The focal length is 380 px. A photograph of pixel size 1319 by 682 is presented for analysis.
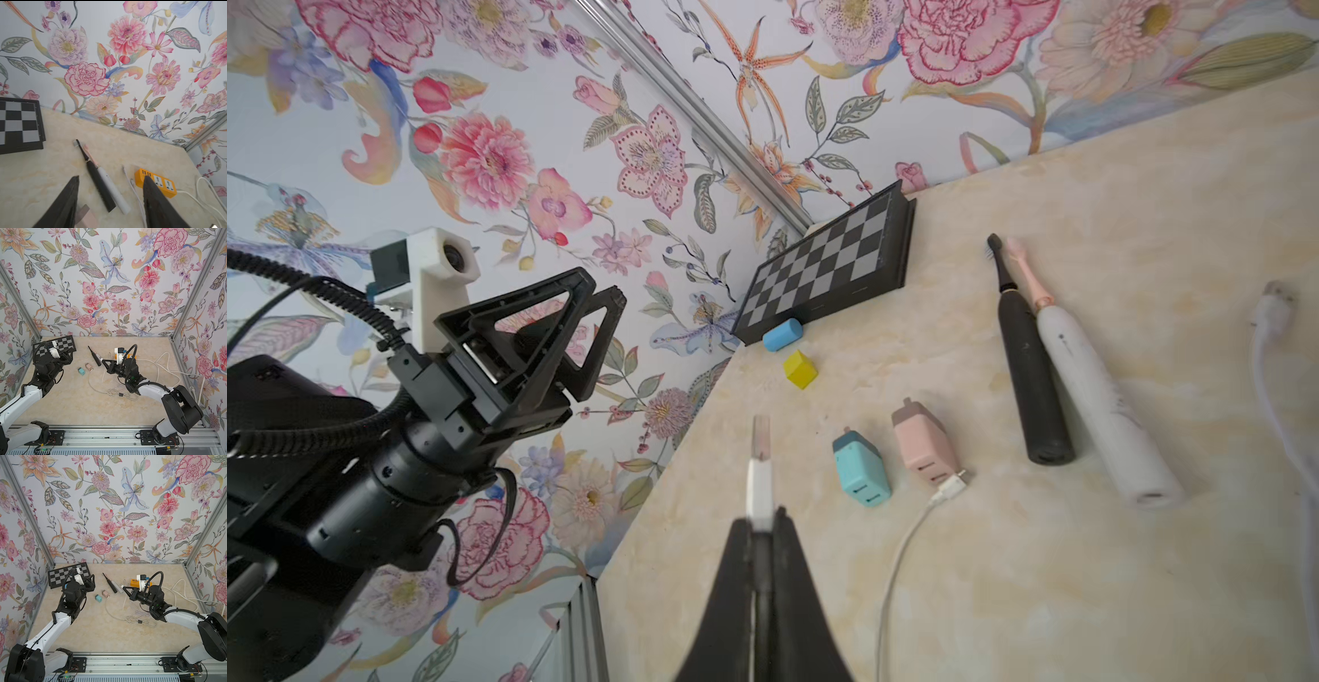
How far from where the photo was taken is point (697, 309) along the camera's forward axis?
0.742 metres

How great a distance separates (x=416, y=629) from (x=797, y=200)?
0.896m

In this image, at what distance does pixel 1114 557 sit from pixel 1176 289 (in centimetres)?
16.4

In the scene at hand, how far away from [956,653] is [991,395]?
0.163 m

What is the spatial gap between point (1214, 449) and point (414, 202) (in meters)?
0.832

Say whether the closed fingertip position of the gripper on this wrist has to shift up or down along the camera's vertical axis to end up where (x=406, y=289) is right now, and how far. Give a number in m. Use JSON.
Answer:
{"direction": "up", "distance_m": 0.071}

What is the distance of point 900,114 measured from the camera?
49.7 cm

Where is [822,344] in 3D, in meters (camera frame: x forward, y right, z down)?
(0.507, 0.082, 0.019)

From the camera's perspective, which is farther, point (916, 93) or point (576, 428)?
point (576, 428)

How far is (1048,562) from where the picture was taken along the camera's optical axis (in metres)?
0.218

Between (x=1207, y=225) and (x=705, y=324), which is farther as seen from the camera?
(x=705, y=324)

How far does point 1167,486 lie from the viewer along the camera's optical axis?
0.190 meters

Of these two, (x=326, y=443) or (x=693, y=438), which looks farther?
(x=693, y=438)

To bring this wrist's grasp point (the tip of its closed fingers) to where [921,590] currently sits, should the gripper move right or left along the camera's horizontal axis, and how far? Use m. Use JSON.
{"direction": "right", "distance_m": 0.108}

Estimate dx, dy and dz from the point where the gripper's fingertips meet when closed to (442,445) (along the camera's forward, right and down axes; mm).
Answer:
(109, -170, 9)

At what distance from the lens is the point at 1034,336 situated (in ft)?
0.914

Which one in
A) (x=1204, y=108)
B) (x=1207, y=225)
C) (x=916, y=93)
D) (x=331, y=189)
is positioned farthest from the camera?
(x=331, y=189)

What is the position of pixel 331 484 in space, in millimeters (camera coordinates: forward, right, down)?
(205, -230, 79)

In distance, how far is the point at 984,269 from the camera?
1.216 feet

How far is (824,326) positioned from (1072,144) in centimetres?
31.7

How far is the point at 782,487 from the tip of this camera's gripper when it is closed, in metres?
0.336

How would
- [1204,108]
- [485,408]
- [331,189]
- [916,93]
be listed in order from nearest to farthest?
[485,408], [1204,108], [916,93], [331,189]

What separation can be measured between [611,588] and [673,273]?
19.05 inches

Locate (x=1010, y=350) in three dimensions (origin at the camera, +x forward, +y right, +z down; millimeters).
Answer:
(284, 187, 16)

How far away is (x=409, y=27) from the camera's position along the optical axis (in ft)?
1.727

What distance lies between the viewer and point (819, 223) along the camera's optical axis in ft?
2.504

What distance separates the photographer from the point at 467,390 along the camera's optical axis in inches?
7.58
